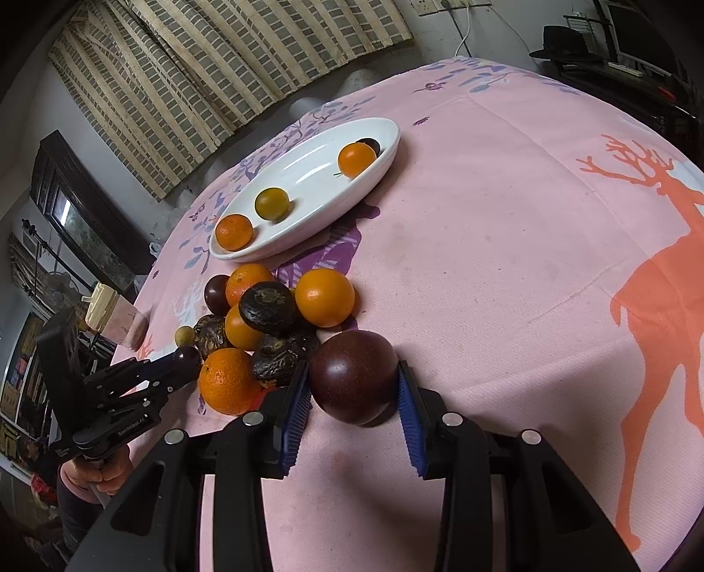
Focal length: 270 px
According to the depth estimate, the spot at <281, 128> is 98 centimetres from the camera.
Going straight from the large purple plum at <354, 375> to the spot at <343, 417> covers 2 centimetres.
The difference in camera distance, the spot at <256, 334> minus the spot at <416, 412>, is 9 centimetres.
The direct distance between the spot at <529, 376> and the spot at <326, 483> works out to 11 centimetres.
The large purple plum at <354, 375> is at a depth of 10 centimetres.
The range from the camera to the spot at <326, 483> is 11 centimetres.
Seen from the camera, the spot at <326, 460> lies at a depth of 12 centimetres.
